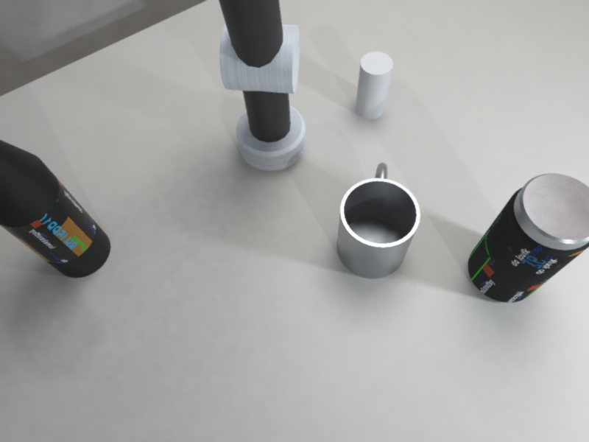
1. How far does the jar at 531,238 lie from the point of view of this shot? In millimetres, please. Reply in plain English.
Relative to the camera, the jar at 531,238 sits at a depth of 354 millimeters.
2. Work out how far point 563,283 is from the camera's viewpoint. In millimetres, please. Reply in plain English.
Point 563,283 is at a depth of 463 millimeters.
3. Estimate the distance from the camera to the cylinder at 373,84. In millimetres, please. Reply in plain English.
The cylinder at 373,84 appears at a camera distance of 520 millimeters.
4. From this vantage point, how far off is point 48,394? In millimetres, please. Reply in plain English.
The distance from the camera to point 48,394 is 430 millimeters.
